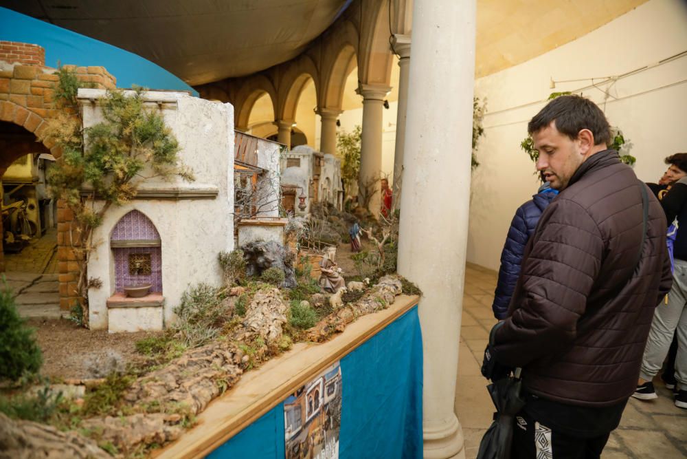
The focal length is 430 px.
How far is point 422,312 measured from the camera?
359 centimetres

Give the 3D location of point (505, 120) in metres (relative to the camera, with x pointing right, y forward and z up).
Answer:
(3.67, 9.79, 2.46)

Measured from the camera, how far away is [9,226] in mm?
8617

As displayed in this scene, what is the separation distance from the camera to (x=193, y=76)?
49.3 feet

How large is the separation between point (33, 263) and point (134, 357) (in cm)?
634

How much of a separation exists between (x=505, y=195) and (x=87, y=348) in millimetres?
8719

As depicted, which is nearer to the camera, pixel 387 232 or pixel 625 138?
pixel 387 232

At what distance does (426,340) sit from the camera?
11.9 feet

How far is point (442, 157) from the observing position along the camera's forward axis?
11.1ft

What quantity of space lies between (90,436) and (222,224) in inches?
119

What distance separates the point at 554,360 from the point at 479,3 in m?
9.16

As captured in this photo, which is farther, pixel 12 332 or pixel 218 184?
pixel 218 184

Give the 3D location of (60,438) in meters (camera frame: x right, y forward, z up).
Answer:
(-0.92, 1.40, -0.68)

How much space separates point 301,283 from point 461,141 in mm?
2446

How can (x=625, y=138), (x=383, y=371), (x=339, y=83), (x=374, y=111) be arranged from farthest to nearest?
(x=339, y=83) → (x=374, y=111) → (x=625, y=138) → (x=383, y=371)

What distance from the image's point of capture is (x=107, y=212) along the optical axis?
12.7ft

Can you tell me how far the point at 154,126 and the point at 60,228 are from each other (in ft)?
5.00

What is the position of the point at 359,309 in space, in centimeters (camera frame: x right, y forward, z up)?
(12, 317, -59)

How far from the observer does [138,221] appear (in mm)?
3971

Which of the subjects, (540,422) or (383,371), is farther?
(383,371)

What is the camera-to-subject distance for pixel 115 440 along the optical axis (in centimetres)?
155

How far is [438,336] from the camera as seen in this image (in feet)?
11.8

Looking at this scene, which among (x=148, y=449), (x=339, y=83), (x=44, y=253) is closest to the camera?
(x=148, y=449)
